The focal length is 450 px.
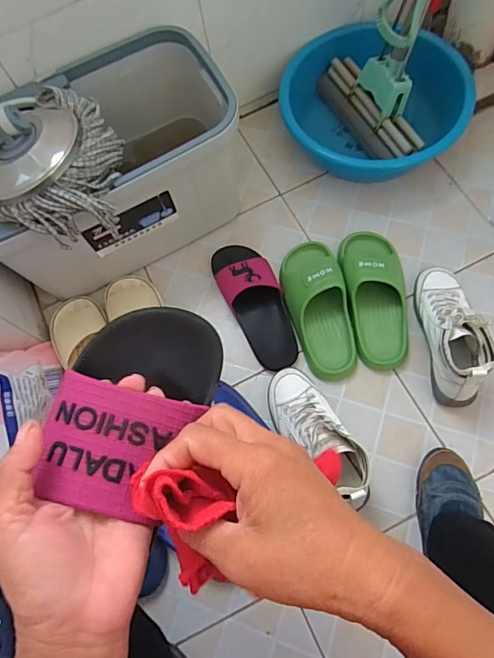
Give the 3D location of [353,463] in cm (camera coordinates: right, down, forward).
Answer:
(15.5, 19.7, 64.9)

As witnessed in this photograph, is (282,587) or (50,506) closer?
(282,587)

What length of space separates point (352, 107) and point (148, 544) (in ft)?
2.938

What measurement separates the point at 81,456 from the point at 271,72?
0.913 m

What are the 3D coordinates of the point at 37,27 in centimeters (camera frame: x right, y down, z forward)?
(-30.9, -44.6, 65.7)

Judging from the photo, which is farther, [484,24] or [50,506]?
[484,24]

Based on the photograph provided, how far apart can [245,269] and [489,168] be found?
54.0cm

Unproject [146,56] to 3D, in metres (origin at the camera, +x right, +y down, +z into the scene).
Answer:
(-0.166, -0.451, 0.736)

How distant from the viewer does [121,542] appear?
247 millimetres

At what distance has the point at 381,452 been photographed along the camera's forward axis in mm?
695

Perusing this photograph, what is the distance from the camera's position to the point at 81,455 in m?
0.259

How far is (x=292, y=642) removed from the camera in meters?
0.620

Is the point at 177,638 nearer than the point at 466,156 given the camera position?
Yes

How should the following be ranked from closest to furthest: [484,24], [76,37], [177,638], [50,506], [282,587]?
[282,587]
[50,506]
[177,638]
[76,37]
[484,24]

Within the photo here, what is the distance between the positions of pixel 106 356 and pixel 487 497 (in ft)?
2.035

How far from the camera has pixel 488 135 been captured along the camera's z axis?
35.75 inches

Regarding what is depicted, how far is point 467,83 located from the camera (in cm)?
80.3

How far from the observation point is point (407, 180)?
880 millimetres

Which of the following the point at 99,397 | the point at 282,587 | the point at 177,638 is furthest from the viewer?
the point at 177,638

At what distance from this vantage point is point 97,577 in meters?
0.231

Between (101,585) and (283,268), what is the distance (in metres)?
0.642

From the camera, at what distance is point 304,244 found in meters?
0.820

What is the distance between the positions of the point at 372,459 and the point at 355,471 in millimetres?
65
